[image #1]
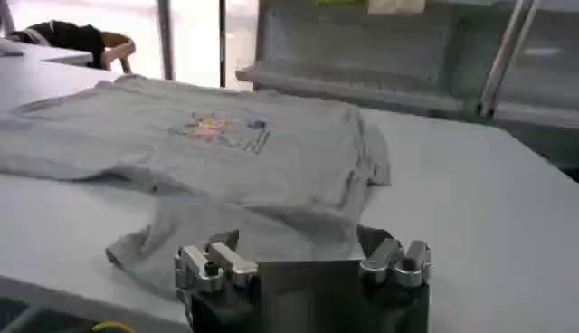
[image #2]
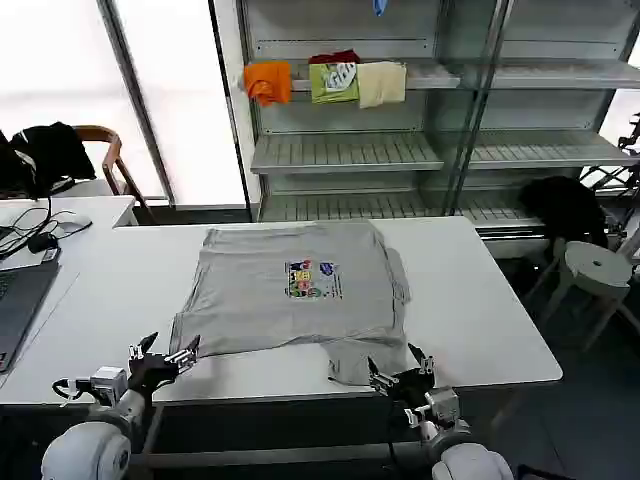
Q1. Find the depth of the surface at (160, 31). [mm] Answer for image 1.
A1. 1869 mm.

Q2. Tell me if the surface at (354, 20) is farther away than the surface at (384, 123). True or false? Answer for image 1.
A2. True.

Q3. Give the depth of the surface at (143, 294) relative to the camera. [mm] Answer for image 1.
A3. 201 mm.

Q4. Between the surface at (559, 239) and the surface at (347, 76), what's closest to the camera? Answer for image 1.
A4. The surface at (559, 239).

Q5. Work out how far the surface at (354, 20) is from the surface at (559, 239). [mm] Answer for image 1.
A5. 1358 mm.

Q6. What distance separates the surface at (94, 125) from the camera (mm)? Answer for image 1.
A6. 455 mm.

